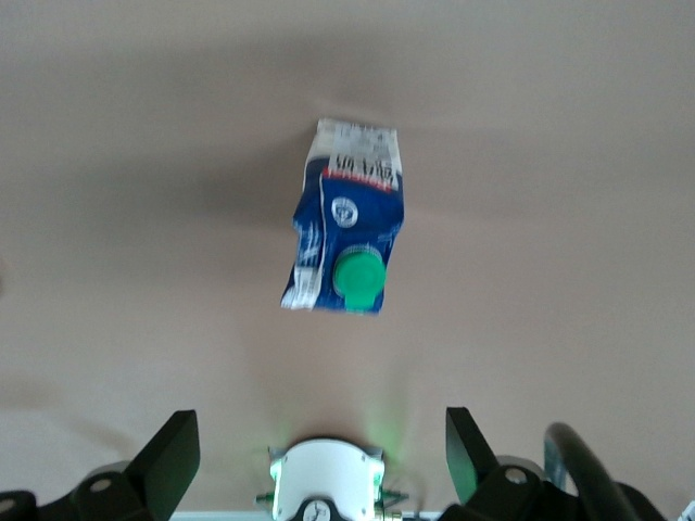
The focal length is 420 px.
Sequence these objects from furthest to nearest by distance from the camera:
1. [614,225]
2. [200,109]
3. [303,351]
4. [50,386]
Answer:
[50,386] > [303,351] > [614,225] > [200,109]

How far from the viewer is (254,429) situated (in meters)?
0.663

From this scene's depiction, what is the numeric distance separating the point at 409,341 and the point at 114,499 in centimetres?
47.5

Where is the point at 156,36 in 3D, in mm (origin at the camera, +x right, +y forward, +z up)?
(-169, 365, 198)

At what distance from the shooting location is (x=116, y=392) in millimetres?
625

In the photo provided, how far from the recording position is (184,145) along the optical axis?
0.419 m

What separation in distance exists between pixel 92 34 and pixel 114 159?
4.49 inches

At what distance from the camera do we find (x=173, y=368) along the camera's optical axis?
592mm

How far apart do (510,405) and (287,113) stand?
0.509 metres

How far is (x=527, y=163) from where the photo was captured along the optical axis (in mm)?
419

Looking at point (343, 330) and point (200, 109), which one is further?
point (343, 330)

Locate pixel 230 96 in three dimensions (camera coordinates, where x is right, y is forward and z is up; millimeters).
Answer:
(-112, 391, 156)

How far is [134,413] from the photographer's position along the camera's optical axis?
2.132 ft

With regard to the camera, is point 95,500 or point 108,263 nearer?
point 95,500

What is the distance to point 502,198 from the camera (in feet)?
1.440

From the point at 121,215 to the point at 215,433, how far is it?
0.390 meters

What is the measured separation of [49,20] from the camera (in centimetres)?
36.1

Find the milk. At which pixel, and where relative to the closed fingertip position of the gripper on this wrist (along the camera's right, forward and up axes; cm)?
(345, 232), offset (0.8, 8.4, 7.7)
